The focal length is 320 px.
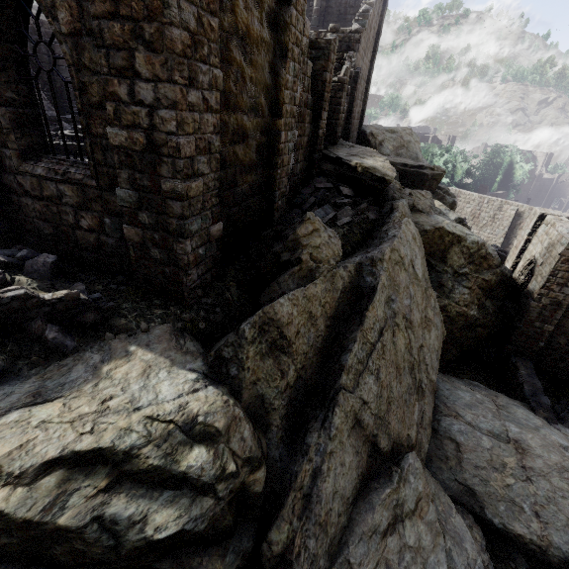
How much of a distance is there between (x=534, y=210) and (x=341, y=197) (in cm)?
1240

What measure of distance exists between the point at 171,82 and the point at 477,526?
12.7m

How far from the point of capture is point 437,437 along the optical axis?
36.1 feet

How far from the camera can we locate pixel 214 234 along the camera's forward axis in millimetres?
6544

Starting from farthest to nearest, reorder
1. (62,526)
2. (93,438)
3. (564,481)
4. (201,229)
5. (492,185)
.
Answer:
(492,185)
(564,481)
(201,229)
(93,438)
(62,526)

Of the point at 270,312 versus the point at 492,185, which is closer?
the point at 270,312

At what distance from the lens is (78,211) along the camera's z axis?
6619 millimetres

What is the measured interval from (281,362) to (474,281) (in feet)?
41.1

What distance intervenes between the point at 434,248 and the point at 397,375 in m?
8.22

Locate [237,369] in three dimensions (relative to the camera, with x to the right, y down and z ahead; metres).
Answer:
(-0.82, 1.47, 5.41)

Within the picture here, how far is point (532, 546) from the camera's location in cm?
870

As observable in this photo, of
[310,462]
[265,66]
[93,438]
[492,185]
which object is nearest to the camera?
[93,438]

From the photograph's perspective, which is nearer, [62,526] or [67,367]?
[62,526]

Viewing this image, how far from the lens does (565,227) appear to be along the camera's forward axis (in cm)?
1517

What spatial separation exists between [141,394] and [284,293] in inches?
129

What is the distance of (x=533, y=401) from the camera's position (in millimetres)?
13232

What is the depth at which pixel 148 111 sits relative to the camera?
15.8 feet

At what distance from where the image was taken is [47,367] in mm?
4734

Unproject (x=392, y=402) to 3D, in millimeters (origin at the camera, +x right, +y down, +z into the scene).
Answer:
(2789, 3056, 8164)

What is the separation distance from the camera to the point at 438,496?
28.5ft

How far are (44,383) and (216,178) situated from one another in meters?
4.41

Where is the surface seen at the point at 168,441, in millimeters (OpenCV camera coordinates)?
(-1522, 2071, 4111)

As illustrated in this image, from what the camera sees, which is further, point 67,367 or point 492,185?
point 492,185
